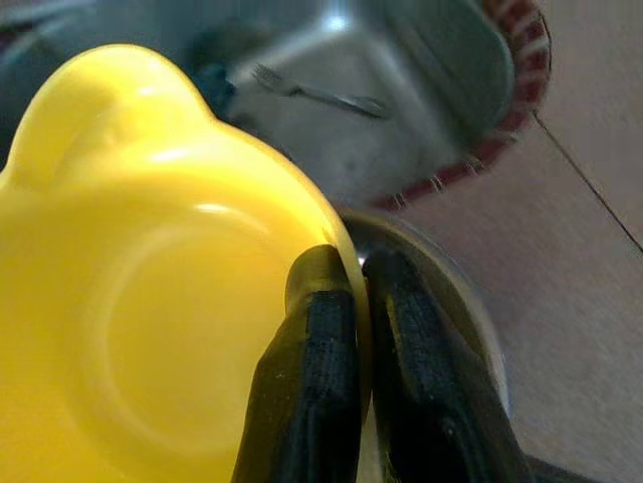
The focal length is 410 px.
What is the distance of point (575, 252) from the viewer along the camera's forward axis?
17.7 cm

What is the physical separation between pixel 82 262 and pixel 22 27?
1.113 feet

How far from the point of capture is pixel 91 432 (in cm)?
13.5

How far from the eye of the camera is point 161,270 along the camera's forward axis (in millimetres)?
141

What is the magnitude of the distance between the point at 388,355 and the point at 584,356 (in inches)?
5.43

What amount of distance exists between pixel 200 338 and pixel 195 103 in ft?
0.242

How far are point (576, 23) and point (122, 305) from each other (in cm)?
26.0

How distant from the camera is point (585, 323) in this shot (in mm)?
166

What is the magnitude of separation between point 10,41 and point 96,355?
362 millimetres

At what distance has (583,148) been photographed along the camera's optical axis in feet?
0.631

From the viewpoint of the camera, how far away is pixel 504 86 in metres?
0.228

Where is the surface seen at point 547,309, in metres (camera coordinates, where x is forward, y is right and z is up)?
(0.171, 0.093, -0.028)

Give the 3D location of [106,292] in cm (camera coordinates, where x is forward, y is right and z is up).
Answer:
(14.4, -7.8, -1.7)

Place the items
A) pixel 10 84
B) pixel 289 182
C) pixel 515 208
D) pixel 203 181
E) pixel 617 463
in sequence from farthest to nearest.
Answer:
pixel 10 84
pixel 515 208
pixel 617 463
pixel 203 181
pixel 289 182

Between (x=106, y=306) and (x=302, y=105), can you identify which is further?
(x=302, y=105)

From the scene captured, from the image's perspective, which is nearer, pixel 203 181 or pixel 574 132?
pixel 203 181

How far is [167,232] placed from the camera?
5.52 inches

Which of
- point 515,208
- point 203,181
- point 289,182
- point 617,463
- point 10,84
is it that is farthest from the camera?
point 10,84

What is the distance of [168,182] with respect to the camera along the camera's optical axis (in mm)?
132

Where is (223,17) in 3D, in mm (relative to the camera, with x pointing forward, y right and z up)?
(405, -103, 226)

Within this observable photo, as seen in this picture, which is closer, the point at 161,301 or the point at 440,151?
the point at 161,301

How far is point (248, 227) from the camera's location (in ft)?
0.419

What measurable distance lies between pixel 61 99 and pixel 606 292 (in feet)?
0.685
